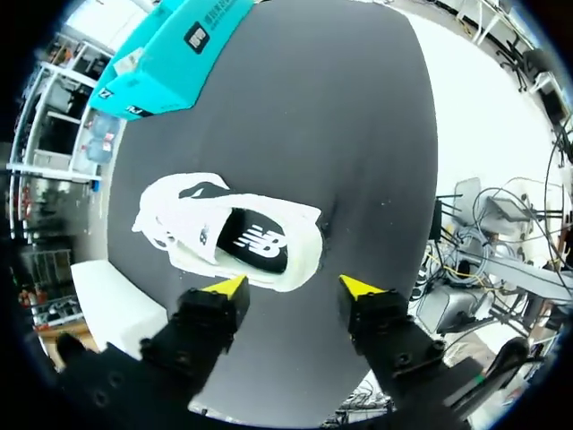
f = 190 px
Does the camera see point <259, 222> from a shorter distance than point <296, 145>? Yes
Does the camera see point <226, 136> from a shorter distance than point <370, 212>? No
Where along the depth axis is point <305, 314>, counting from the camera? ~238mm
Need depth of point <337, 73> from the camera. ~230mm
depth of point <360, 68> ~224mm
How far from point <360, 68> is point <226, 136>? ~241mm
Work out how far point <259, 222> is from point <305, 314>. ~150mm
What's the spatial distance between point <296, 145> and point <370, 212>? ~130mm
